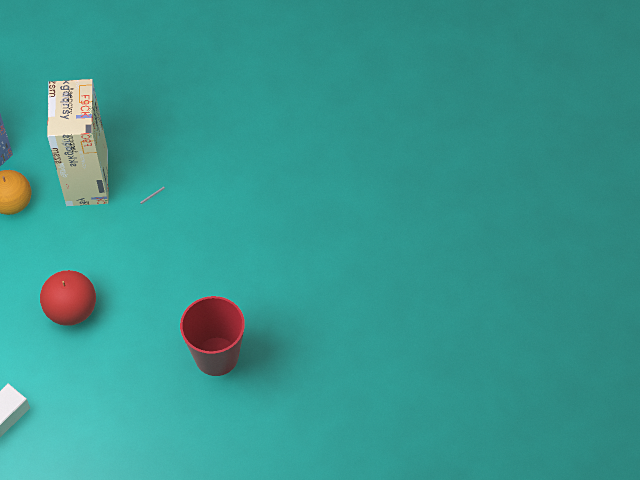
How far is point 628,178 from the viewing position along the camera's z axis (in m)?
2.172

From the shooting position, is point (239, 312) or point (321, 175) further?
point (321, 175)

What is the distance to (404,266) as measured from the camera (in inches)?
82.75

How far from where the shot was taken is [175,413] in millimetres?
1994

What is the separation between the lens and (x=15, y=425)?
78.19 inches

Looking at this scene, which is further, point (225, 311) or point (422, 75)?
point (422, 75)

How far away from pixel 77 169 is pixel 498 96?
0.611 m

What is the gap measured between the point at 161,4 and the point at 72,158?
1.249 feet

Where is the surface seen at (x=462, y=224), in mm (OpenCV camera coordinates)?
(194, -21, 2135)

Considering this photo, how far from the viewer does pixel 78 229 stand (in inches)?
83.99

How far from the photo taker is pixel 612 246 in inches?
83.33

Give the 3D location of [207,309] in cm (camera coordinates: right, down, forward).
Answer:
(-14.3, 8.8, 199.3)

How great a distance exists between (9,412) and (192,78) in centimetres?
57.7

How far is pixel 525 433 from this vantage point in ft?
6.489

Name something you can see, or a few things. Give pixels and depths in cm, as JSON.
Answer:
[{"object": "box", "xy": [78, 142], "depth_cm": 202.2}]

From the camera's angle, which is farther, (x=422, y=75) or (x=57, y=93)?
(x=422, y=75)

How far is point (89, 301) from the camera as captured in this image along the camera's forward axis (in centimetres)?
202.3

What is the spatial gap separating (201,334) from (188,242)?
15.5 centimetres
